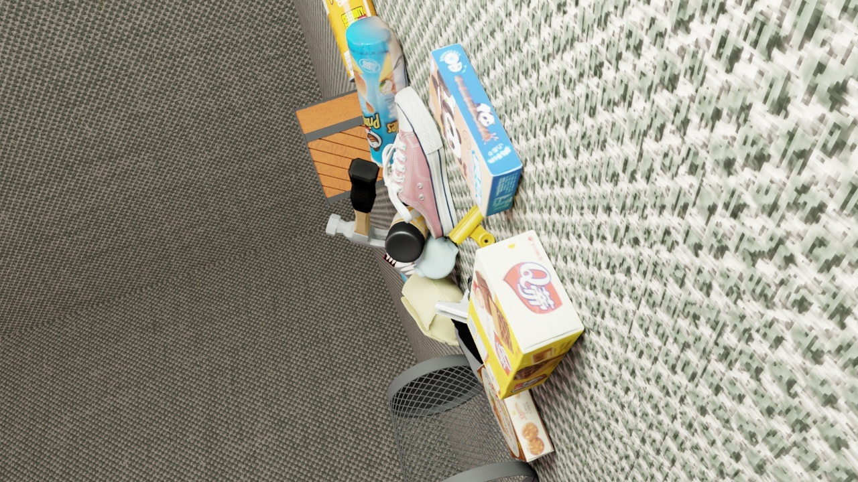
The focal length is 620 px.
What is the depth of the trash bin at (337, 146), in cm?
111.4
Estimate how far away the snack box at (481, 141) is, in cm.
60.8
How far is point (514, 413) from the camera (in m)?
0.87
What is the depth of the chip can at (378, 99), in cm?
91.8
